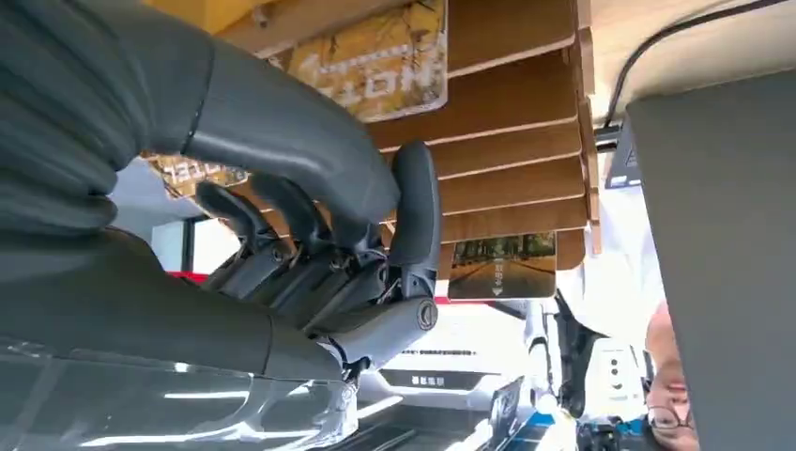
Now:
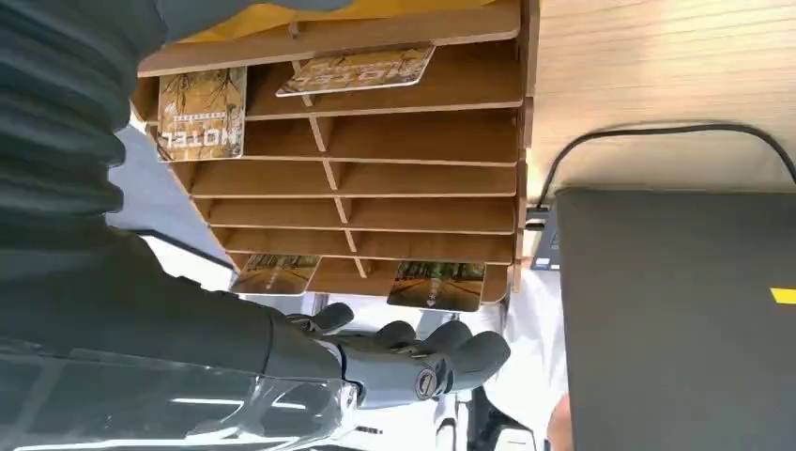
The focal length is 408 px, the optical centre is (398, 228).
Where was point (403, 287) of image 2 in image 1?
[462, 274]
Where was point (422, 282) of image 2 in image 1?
[484, 266]
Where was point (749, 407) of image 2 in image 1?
out of view
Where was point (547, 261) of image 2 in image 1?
[624, 178]
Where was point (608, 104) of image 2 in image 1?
out of view
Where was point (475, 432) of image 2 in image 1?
[568, 346]
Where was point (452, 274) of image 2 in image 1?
[517, 251]
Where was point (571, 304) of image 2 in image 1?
[666, 245]
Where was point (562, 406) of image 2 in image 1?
[661, 315]
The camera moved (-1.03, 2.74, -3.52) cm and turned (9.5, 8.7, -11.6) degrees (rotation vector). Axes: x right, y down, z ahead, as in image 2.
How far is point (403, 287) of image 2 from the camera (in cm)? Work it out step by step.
Match in image 1: (462, 274)
Lens distortion: small
Without the rotation = (462, 274) rotated by (-9.5, -8.7, 11.6) degrees = (383, 349)
Parallax in y = 349 - 287 = 62 px
Pixels from centre = 349 - 228 = 121 px
Depth = (focal length · move down - pixels from centre · move ahead) / parallax = (408 · 2.74 - 121 · (-3.52)) / 62 = (1117.92 - (-425.92)) / 62 = 1543.84 / 62 = 24.9 cm
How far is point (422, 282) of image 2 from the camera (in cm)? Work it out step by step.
Match in image 1: (484, 266)
Lens distortion: small
Without the rotation = (484, 266) rotated by (-9.5, -8.7, 11.6) degrees = (406, 345)
Parallax in y = 345 - 282 = 63 px
Pixels from centre = 345 - 228 = 117 px
Depth = (focal length · move down - pixels from centre · move ahead) / parallax = (408 · 2.74 - 117 · (-3.52)) / 63 = (1117.92 - (-411.84)) / 63 = 1529.76 / 63 = 24.3 cm
